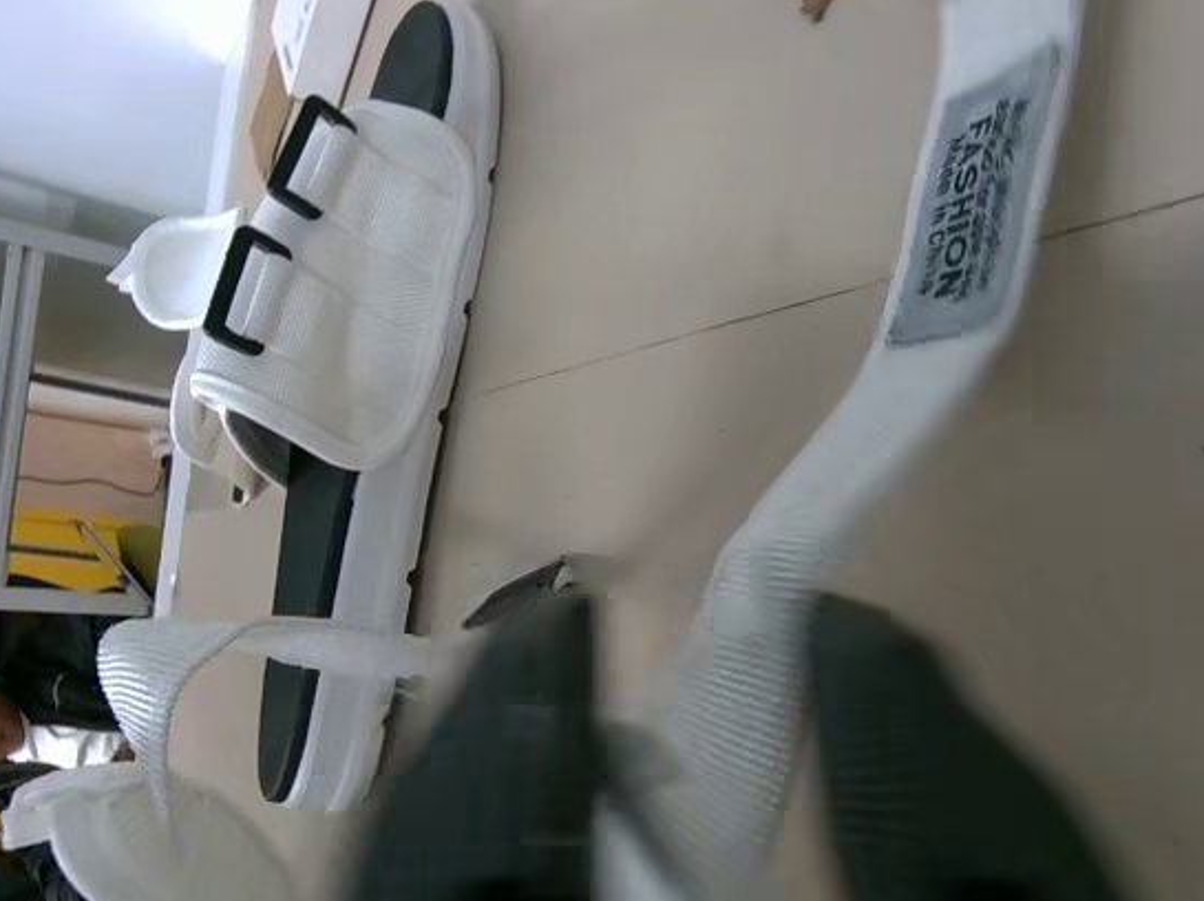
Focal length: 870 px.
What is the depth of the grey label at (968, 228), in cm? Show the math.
True span ≈ 3.9 cm
Endpoints: (941, 339), (1008, 69)
Apparent span = √((1008 - 941)² + (339 - 69)²) = 278 px
Depth = focal length × true span / apparent span = 870 × 3.9 / 278 = 12.2 cm
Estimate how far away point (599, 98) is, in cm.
22.1
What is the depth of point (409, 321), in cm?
25.8
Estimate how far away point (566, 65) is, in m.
0.236
